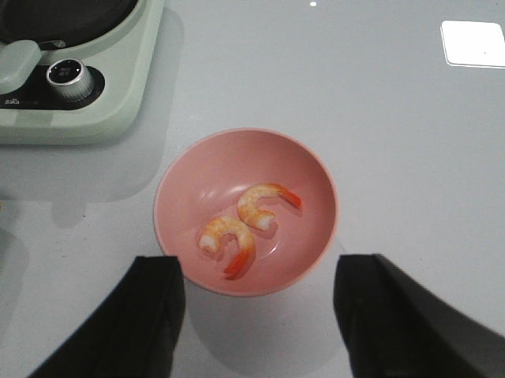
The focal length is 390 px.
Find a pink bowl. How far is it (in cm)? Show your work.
Pixel: (202, 187)
Opposite edges: (189, 148), (303, 275)
Apparent span = √((303 - 189)² + (275 - 148)²) = 171 px
True span ≈ 13.3 cm
Depth = focal length · true span / apparent span = 390 · 13.3 / 171 = 30.3 cm
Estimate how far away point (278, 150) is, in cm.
33.0
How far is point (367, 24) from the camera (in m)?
0.466
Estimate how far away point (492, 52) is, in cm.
43.7
